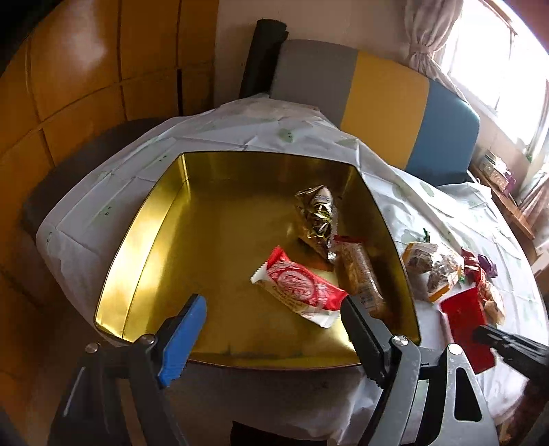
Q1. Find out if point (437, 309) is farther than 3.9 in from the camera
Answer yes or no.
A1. yes

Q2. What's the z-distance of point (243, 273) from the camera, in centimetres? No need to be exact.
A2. 22

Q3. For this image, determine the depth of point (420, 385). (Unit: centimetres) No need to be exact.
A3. 14

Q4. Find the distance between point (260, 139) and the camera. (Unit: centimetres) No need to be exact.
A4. 44

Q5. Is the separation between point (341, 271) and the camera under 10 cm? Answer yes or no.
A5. no

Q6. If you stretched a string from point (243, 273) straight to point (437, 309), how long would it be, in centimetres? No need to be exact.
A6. 26

